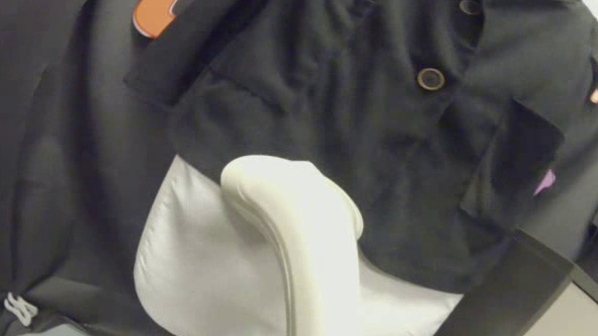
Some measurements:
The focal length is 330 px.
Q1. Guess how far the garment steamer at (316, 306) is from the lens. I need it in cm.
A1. 10.9 centimeters

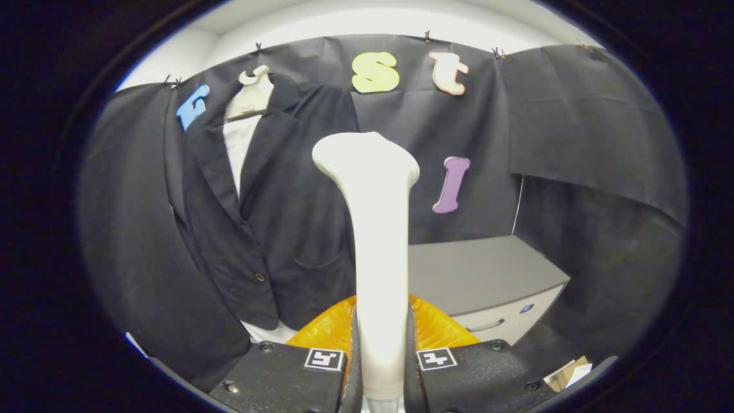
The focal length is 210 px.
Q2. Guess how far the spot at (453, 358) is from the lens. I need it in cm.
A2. 5.2 centimeters

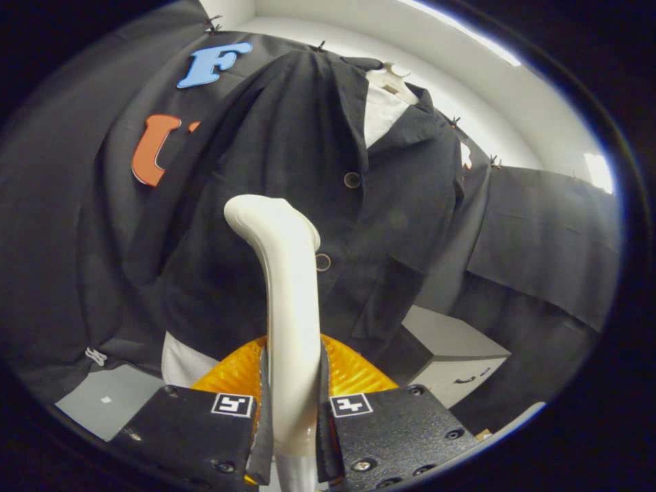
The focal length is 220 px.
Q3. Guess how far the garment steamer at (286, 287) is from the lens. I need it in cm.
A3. 11.9 centimeters

